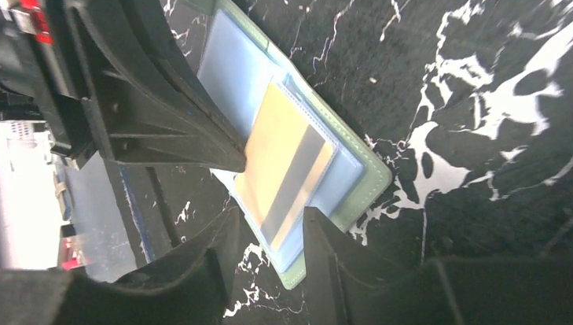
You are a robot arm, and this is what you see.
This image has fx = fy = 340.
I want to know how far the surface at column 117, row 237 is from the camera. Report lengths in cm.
about 49.2 centimeters
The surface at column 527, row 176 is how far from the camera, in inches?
about 4.4 inches
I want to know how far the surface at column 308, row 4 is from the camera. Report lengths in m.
about 0.172 meters
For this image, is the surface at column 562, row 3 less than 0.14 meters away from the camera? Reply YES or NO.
YES
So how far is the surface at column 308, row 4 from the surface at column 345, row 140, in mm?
about 72 millimeters
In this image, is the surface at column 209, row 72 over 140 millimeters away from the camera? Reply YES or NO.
YES
